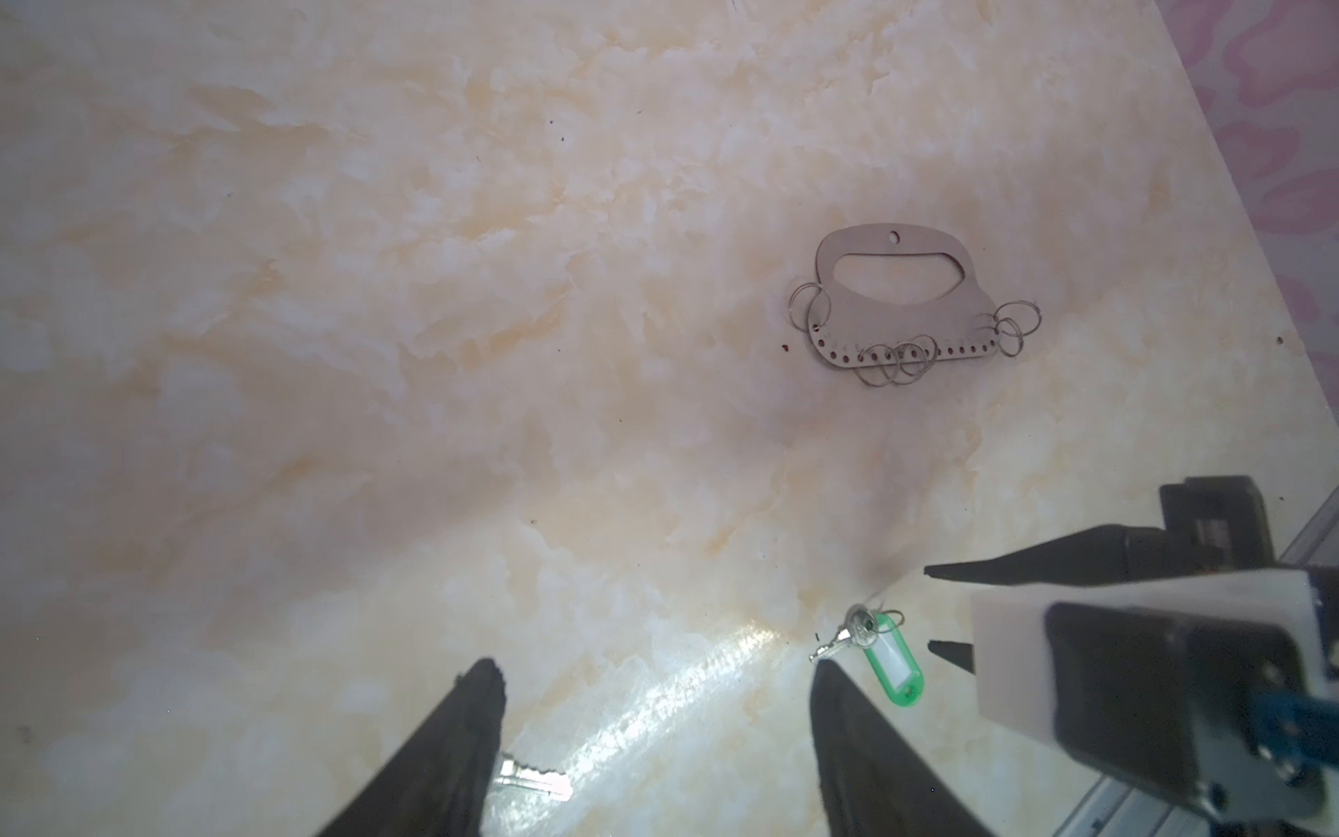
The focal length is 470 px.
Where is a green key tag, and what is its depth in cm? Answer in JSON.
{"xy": [890, 658], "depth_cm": 25.0}
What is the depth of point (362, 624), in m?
0.182
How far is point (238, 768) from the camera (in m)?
0.165
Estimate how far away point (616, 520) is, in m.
0.217
